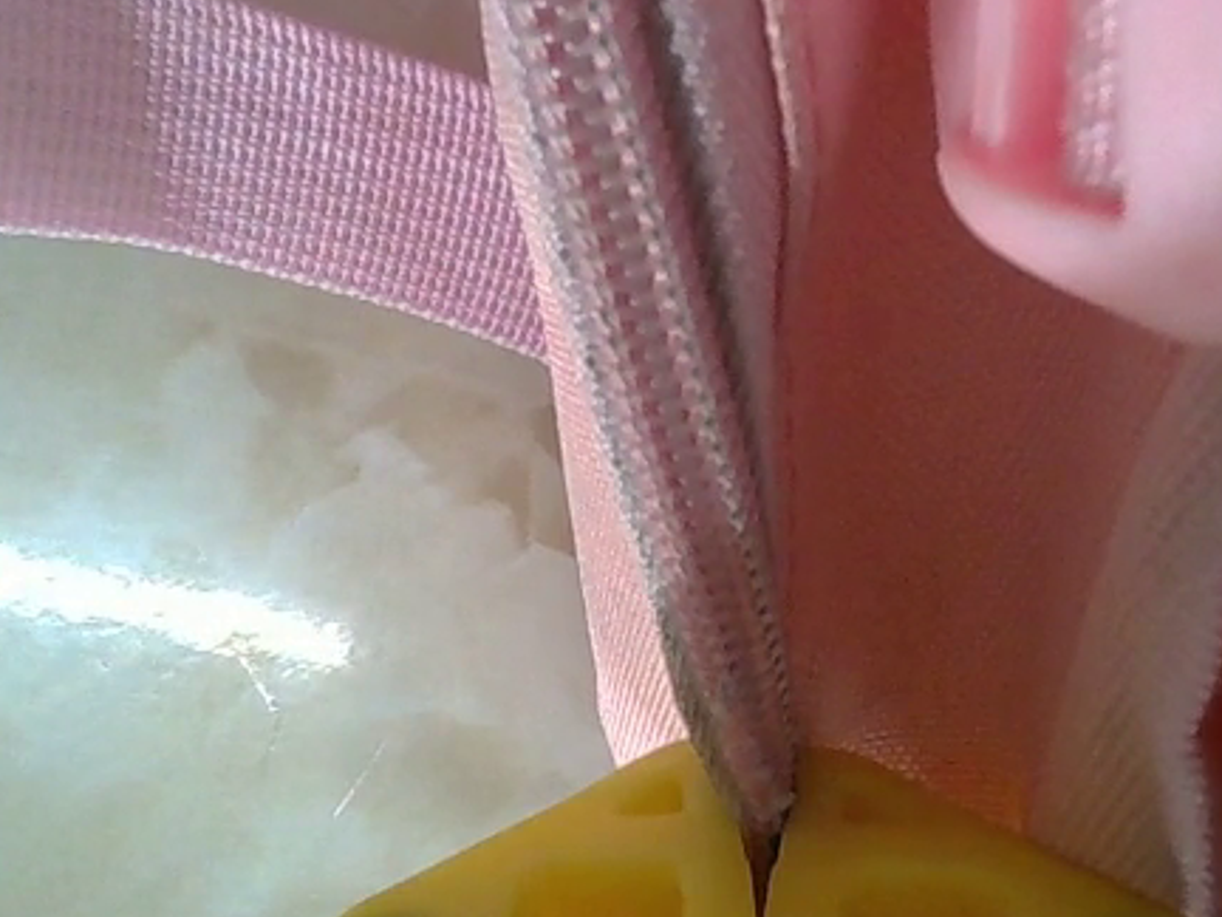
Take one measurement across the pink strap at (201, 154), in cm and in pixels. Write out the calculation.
Real size ≈ 2.5 cm
Edge pixels: (182, 250), (232, 1)
Size in the image = √((232 - 182)² + (250 - 1)²) = 254 px
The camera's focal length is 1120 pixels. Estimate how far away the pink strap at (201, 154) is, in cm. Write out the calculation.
Depth = focal length × real size / size in the image = 1120 × 2.5 / 254 = 11.0 cm
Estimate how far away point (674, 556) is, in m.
0.073
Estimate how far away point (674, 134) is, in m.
0.068
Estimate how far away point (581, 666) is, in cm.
16.7
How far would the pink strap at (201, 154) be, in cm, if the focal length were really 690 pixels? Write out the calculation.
Depth = focal length × real size / size in the image = 690 × 2.5 / 254 = 6.8 cm
